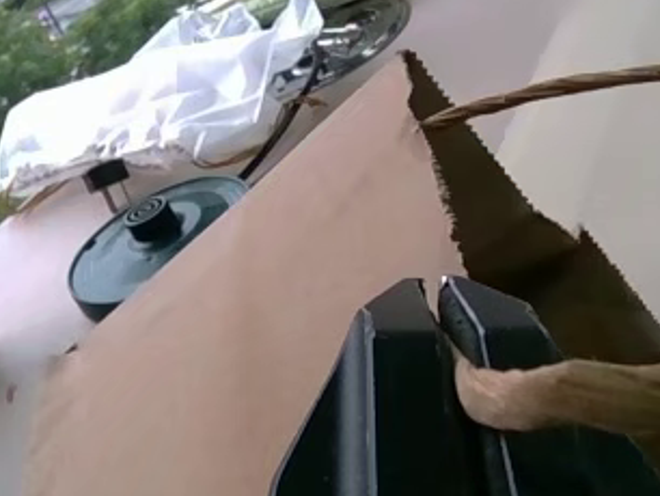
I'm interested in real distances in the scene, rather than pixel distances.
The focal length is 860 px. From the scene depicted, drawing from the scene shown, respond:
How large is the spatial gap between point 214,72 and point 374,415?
1.770ft

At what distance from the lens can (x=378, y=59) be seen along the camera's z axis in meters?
0.609

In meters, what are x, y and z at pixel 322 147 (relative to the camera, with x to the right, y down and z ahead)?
(-0.001, -0.021, 0.178)

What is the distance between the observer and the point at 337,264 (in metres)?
0.145

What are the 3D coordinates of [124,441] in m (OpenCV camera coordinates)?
(-0.042, 0.039, 0.174)

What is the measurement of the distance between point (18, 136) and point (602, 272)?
55.5 cm

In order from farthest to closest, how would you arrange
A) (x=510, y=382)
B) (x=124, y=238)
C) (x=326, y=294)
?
(x=124, y=238) > (x=326, y=294) > (x=510, y=382)

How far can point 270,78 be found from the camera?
1.820ft

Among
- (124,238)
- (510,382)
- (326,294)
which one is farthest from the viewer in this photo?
(124,238)

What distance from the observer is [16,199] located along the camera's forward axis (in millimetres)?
617

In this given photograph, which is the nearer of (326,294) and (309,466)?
(309,466)

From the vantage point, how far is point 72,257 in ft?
1.750

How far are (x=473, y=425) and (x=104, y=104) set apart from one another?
59.2cm

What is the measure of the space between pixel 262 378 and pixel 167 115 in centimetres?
45.2

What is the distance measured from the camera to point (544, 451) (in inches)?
2.49

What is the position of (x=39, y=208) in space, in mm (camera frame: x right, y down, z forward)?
(-206, -28, 616)

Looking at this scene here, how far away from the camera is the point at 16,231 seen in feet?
1.942

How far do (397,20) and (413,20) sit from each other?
0.043 ft

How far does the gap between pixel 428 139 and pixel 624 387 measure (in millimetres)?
93

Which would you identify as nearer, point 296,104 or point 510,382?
point 510,382

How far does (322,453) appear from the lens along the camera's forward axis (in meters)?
0.066

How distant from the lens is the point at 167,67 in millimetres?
615
